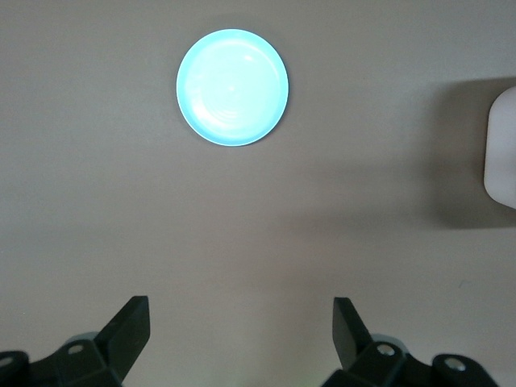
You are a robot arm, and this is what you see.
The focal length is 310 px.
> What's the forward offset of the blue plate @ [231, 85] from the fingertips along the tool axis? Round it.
Estimated 39 centimetres.
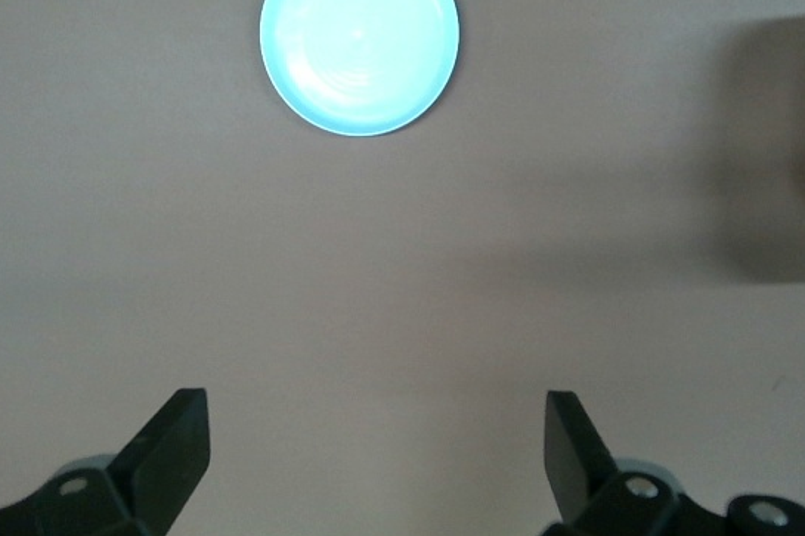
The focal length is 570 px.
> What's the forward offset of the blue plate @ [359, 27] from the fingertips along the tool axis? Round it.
Estimated 40 centimetres.
